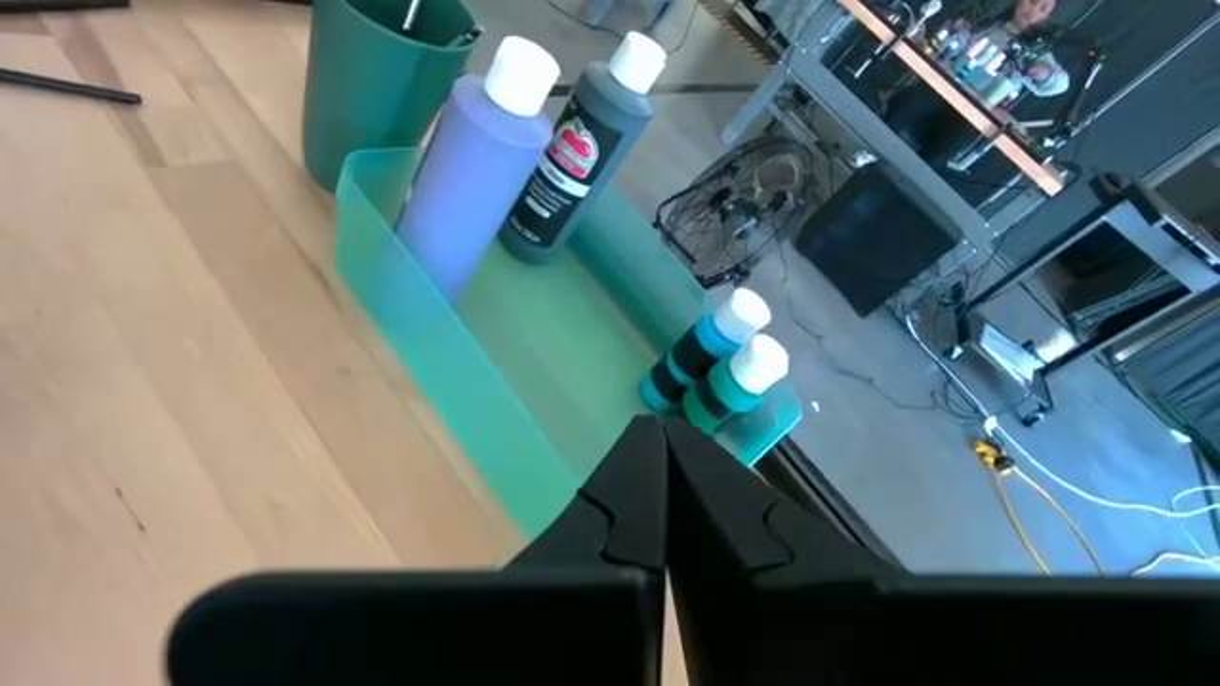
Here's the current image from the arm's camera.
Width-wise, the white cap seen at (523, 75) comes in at 2.7 cm.
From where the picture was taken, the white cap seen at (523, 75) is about 26.3 cm away.
